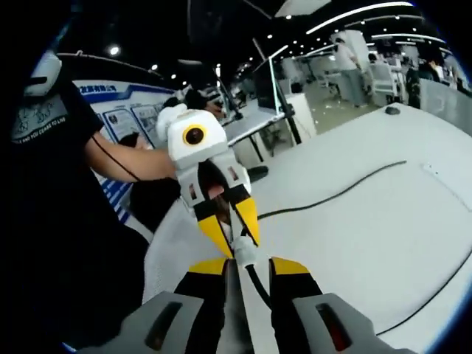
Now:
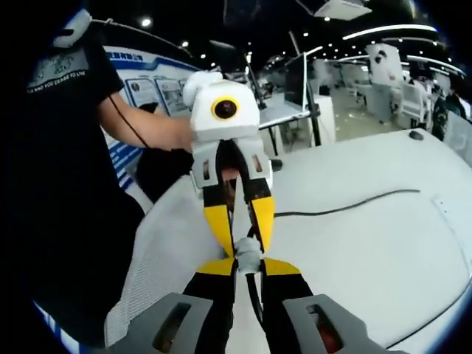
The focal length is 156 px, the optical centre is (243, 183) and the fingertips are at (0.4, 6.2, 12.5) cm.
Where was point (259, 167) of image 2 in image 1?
[235, 176]
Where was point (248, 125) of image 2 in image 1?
[217, 144]
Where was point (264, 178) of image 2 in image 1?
[242, 184]
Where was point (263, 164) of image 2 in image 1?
[239, 172]
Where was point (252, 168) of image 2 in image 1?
[230, 178]
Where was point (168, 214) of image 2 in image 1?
[170, 239]
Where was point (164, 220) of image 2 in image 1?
[168, 244]
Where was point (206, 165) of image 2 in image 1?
[191, 187]
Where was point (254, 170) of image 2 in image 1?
[231, 180]
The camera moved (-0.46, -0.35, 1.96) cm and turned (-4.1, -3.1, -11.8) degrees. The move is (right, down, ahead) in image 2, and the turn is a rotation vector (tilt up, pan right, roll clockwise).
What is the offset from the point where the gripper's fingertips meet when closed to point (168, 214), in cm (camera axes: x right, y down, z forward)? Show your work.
In image 1: (170, 239)
Lens distortion: too large to triangulate
Depth by eye ≈ 29.2 cm
Right of the camera ≈ -15.4 cm
Down from the camera ≈ 6.4 cm
Offset = (right, down, depth) - fingertips = (-15.4, 6.4, 29.2) - (0.4, 6.2, 12.5) = (-15.8, 0.2, 16.7) cm
Would closing now pinch that exact spot? no
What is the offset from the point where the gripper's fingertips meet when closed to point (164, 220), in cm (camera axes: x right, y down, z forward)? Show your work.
In image 1: (168, 244)
Lens distortion: too large to triangulate
Depth by eye ≈ 27.9 cm
Right of the camera ≈ -15.9 cm
Down from the camera ≈ 7.3 cm
Offset = (right, down, depth) - fingertips = (-15.9, 7.3, 27.9) - (0.4, 6.2, 12.5) = (-16.3, 1.1, 15.4) cm
Would closing now pinch that exact spot? no
